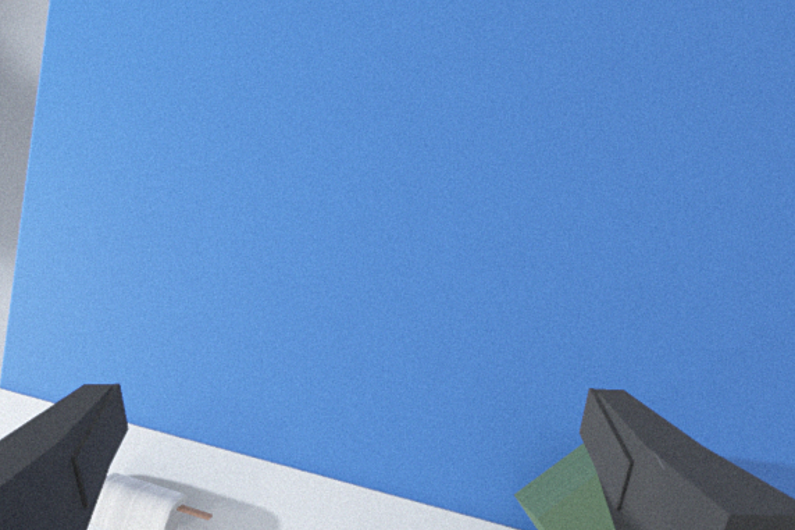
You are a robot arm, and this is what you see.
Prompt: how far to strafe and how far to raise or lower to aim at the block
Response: right 4 in, down 5 in

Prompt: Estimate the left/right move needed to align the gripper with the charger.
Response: left 4 in

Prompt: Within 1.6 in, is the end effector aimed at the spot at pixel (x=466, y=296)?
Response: no

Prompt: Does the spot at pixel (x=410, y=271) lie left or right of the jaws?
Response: right

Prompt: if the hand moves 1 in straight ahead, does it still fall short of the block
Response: yes

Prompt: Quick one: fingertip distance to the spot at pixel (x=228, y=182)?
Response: about 10 in

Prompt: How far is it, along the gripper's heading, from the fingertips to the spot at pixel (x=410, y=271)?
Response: about 8 in

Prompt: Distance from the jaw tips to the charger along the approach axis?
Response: about 4 in

